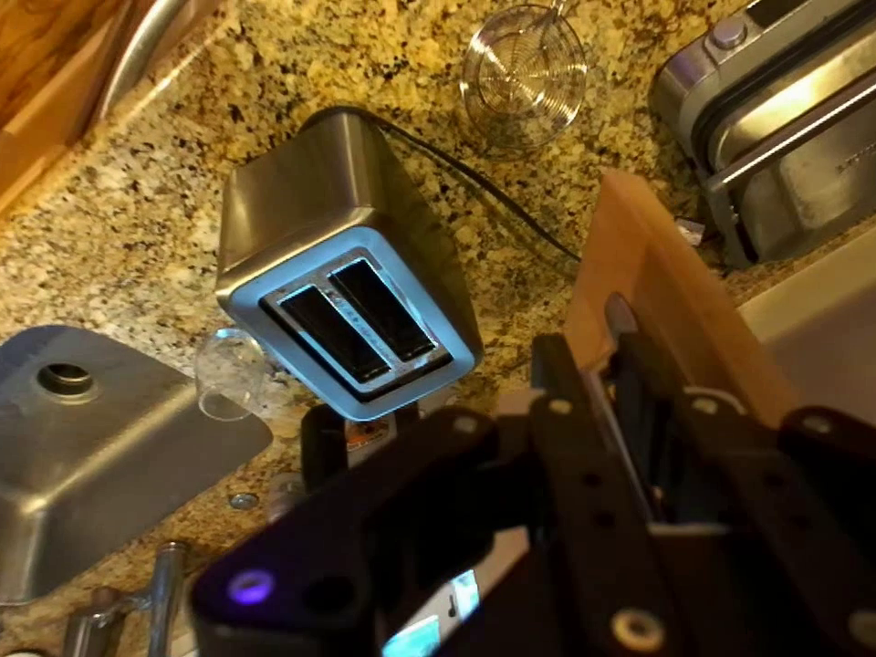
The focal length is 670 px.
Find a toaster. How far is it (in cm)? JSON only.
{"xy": [342, 286], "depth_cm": 63.1}
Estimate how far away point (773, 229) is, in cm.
76.4
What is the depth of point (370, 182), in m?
0.627
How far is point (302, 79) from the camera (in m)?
0.678
